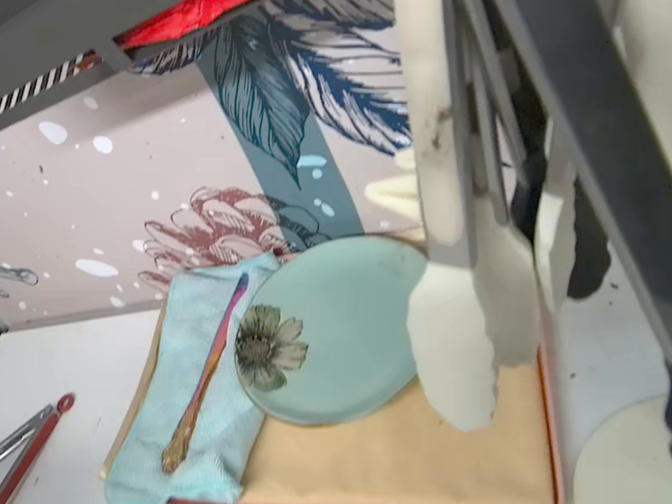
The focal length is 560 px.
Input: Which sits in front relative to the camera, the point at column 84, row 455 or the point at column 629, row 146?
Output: point at column 629, row 146
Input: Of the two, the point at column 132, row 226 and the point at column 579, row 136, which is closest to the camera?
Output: point at column 579, row 136
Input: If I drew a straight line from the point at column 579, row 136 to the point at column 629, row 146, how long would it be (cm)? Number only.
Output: 1.0
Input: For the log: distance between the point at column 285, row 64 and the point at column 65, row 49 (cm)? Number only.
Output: 24.4
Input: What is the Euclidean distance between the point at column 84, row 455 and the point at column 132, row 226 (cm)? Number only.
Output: 25.7
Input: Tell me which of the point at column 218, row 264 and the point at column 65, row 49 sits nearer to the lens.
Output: point at column 65, row 49
